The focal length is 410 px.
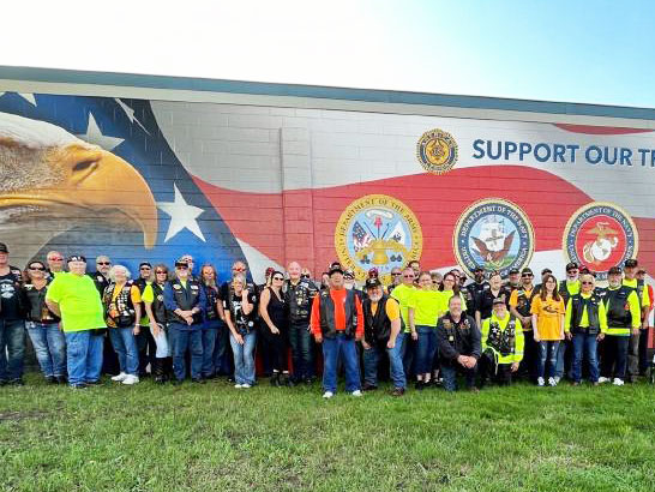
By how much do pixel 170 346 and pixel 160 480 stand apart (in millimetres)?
3238

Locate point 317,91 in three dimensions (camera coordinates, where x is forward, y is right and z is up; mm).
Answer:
(7728, -172, 2861)

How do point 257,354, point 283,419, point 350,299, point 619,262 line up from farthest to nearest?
point 619,262, point 257,354, point 350,299, point 283,419

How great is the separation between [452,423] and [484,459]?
76cm

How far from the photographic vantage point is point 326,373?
17.8 feet

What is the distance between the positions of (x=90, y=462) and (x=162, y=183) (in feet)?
16.4

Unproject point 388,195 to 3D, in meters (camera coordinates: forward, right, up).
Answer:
(7.81, 1.18, 0.97)

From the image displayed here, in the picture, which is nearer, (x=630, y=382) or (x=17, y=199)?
(x=630, y=382)

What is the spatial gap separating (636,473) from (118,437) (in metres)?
4.59

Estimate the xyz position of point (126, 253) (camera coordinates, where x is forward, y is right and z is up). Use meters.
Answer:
(7.17, -3.42, -0.15)

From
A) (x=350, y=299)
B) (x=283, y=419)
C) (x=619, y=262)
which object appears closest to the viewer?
(x=283, y=419)

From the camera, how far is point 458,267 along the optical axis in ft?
25.7

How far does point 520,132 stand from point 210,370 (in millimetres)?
7316

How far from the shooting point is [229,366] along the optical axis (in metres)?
6.61

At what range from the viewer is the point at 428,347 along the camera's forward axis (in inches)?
229

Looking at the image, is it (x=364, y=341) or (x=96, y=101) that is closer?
(x=364, y=341)

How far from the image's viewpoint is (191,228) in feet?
24.1

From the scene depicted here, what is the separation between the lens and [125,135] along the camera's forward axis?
7.37m

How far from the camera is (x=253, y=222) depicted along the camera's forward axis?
7484mm

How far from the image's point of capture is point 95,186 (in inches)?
285

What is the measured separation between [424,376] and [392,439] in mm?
2208

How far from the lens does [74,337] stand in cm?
590

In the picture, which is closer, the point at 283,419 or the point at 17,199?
the point at 283,419
